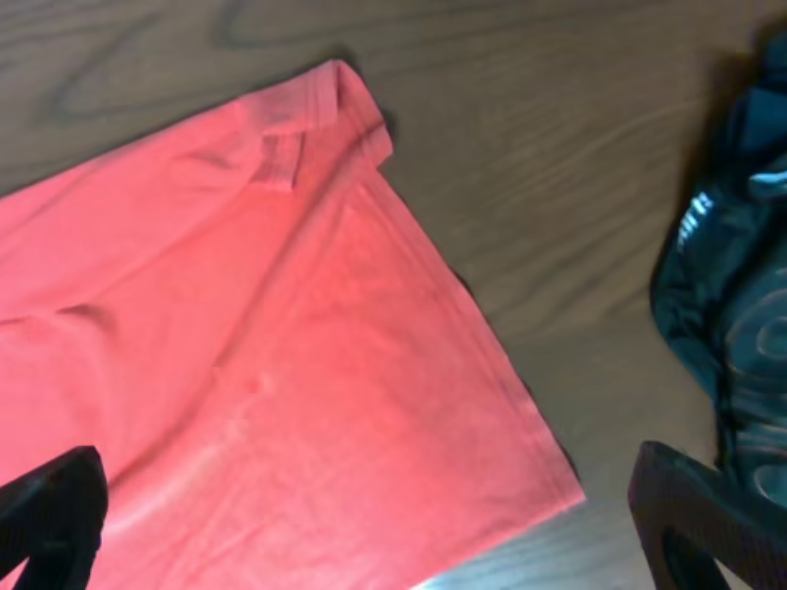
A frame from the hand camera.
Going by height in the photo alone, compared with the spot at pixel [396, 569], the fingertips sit higher.
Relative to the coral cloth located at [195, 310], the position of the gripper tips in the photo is lower.
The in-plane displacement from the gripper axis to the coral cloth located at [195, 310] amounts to 11.9cm left and 9.4cm down.
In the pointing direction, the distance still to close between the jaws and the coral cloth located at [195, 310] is 26.0cm.
